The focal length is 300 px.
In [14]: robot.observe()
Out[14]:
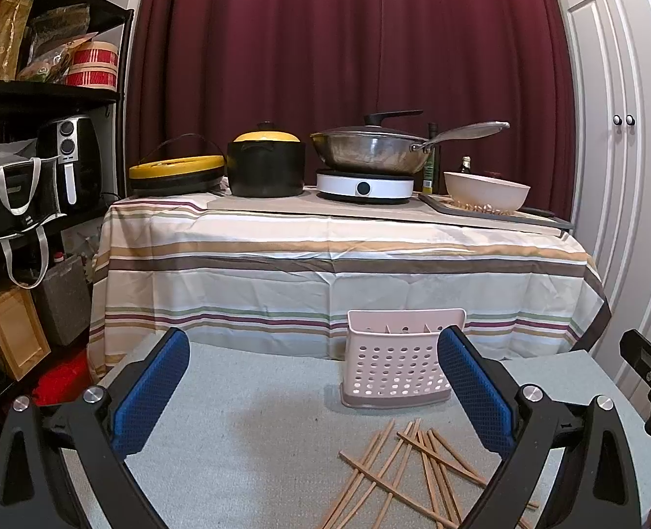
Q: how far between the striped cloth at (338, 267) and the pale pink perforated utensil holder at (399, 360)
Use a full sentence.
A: The distance of the striped cloth at (338, 267) from the pale pink perforated utensil holder at (399, 360) is about 23.9 cm.
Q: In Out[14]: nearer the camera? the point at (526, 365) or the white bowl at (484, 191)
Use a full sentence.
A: Between the point at (526, 365) and the white bowl at (484, 191), the one more in the foreground is the point at (526, 365).
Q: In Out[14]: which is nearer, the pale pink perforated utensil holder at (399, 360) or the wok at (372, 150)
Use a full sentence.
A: The nearer to the camera, of the pale pink perforated utensil holder at (399, 360) and the wok at (372, 150), is the pale pink perforated utensil holder.
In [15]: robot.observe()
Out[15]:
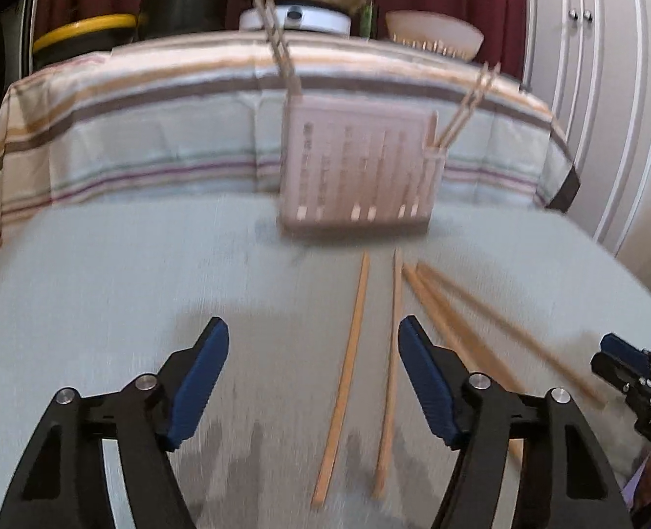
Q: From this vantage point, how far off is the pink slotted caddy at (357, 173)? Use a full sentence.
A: The pink slotted caddy at (357, 173) lies at roughly 28.4 cm from the camera.
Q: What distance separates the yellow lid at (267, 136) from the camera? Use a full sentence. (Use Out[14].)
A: From the lens, the yellow lid at (267, 136) is about 68.0 cm away.
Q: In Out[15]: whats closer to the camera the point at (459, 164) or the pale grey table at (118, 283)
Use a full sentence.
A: Of the point at (459, 164) and the pale grey table at (118, 283), the shallower in depth is the pale grey table at (118, 283).
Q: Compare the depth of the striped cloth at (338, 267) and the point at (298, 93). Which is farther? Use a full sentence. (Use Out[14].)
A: Of the striped cloth at (338, 267) and the point at (298, 93), the one with the larger depth is the point at (298, 93).
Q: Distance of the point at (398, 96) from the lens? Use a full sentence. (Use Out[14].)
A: The image puts the point at (398, 96) at a depth of 91.3 cm.
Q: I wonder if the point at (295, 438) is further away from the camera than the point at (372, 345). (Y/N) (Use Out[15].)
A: N
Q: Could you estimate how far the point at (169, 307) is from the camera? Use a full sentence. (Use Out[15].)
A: The image puts the point at (169, 307) at a depth of 21.5 cm.
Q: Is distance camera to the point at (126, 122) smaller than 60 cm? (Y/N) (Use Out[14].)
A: N
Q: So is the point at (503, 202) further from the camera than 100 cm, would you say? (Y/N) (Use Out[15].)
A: N
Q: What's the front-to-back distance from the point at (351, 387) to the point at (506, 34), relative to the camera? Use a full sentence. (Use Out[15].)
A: The depth gap between the point at (351, 387) and the farther point at (506, 34) is 46.8 cm.
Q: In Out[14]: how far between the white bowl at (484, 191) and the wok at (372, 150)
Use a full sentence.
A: The distance separating the white bowl at (484, 191) and the wok at (372, 150) is roughly 26.7 cm.
